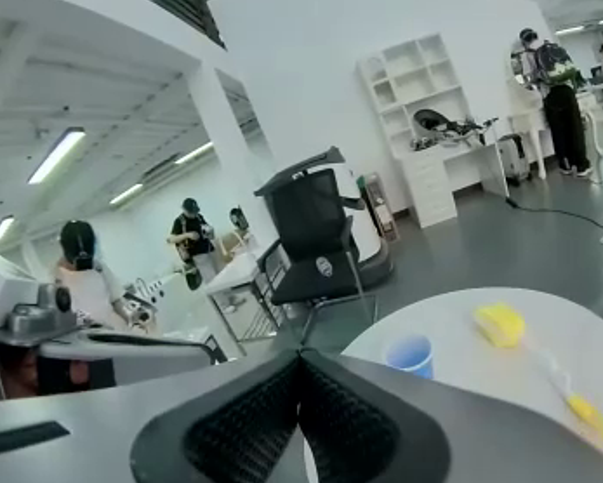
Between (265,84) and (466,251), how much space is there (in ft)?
8.836

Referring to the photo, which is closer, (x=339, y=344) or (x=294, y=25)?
(x=339, y=344)

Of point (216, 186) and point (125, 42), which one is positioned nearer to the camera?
point (125, 42)

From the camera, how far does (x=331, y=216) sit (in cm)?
157.3

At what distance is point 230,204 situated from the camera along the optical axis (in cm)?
496.0

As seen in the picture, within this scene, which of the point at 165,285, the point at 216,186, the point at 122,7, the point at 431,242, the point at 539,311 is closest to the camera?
the point at 539,311

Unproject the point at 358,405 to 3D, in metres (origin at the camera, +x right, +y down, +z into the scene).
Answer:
(0.018, 0.053, 0.077)

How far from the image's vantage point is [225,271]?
85.99 inches

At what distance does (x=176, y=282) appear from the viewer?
13.283 ft

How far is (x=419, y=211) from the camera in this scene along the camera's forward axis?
242.8 cm

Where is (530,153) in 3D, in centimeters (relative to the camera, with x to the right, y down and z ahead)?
(250.3, -91.6, 221.1)

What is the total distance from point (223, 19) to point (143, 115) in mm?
1523

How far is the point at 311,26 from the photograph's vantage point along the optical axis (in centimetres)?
238.8

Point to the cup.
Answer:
(407,355)

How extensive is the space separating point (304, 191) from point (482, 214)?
1.732 metres

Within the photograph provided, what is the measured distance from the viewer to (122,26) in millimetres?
1171

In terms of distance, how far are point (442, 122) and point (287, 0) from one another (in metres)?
2.236

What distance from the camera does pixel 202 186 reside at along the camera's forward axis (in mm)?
4916
